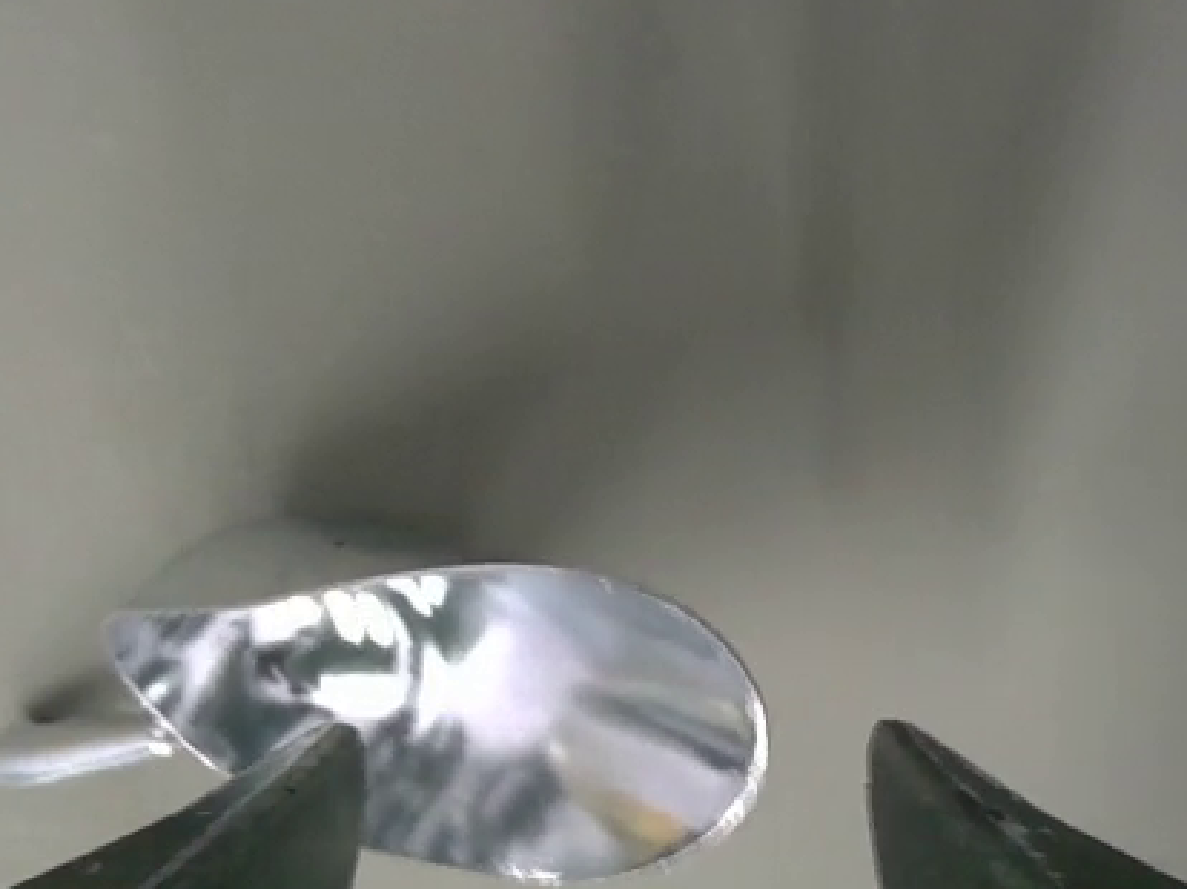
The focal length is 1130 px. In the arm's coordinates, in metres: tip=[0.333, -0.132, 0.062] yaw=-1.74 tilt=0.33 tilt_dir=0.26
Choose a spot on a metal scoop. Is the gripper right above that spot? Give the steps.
Metal scoop: pixel (500, 712)
Going straight down, the gripper lands at: (646, 608)
Error right in the picture ≈ -0.022 m
Error up in the picture ≈ -0.018 m
Picture right, in the arm's axes = (cos(yaw), sin(yaw)) = (cos(-1.74), sin(-1.74)) = (-0.168, -0.986)
Picture up, in the arm's axes = (-sin(yaw), cos(yaw)) = (0.986, -0.168)
Move = error right × picture right + error up × picture up = -0.022 × (-0.168, -0.986) + (-0.018) × (0.986, -0.168) = (-0.014, 0.025) m
Target = tip + move = (0.333, -0.132) + (-0.014, 0.025) = (0.319, -0.107) m
Length of the move = √((-0.014)² + 0.025²) = 0.029 m
Lined up (within 0.02 m)? 0.029 ≥ 0.02, so no
